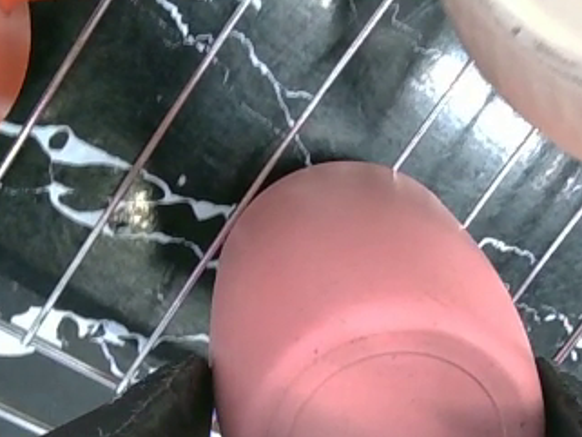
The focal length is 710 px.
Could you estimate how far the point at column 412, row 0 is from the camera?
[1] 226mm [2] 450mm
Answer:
[1]
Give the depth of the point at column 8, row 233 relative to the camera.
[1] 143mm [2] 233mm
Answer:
[2]
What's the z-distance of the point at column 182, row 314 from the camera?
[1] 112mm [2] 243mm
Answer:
[2]
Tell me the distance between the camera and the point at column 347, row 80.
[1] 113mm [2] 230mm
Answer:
[2]
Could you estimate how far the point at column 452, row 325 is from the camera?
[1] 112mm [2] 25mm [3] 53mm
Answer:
[1]
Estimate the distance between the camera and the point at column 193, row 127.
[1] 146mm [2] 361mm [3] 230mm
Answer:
[3]
